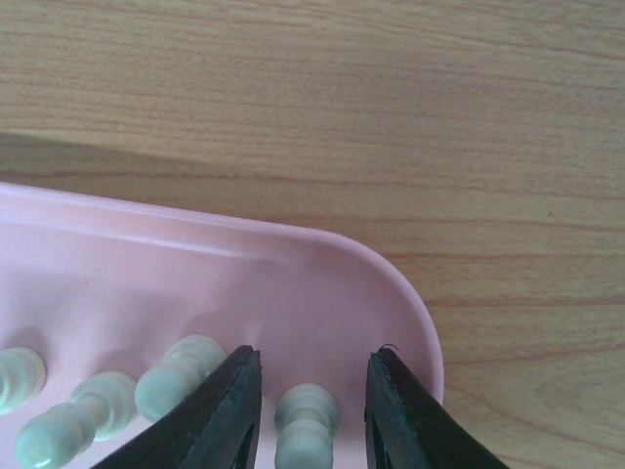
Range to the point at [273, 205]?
That's 10.5 cm.
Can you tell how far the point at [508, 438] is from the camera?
That's 9.9 cm.
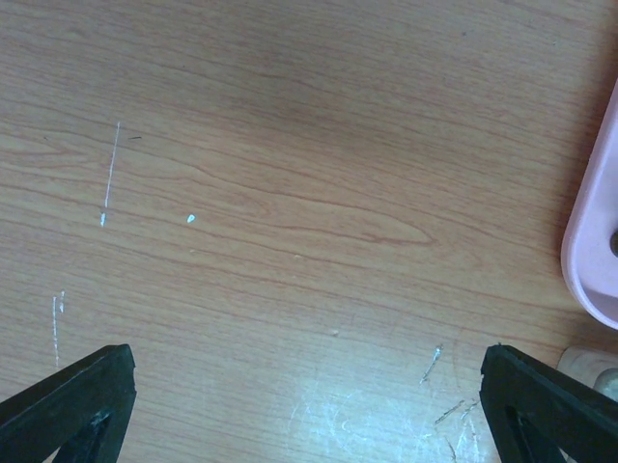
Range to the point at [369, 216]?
That's 16.6 cm.
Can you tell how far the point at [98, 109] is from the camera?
That's 16.2 cm.
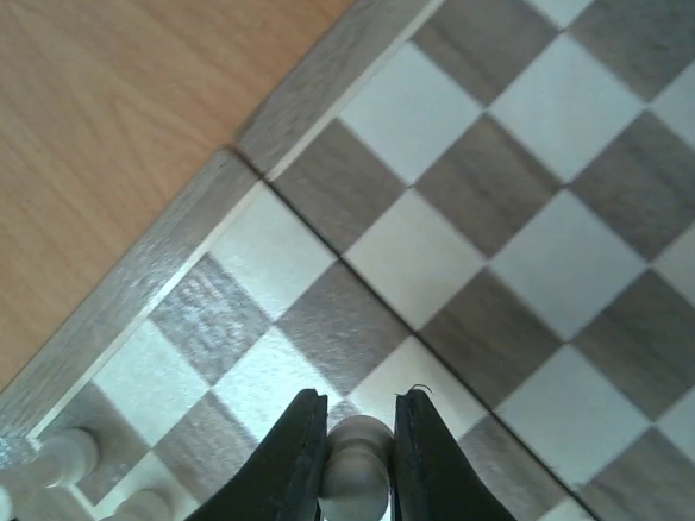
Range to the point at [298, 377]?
That's 14.1 cm.
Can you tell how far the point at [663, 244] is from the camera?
That's 12.2 cm.
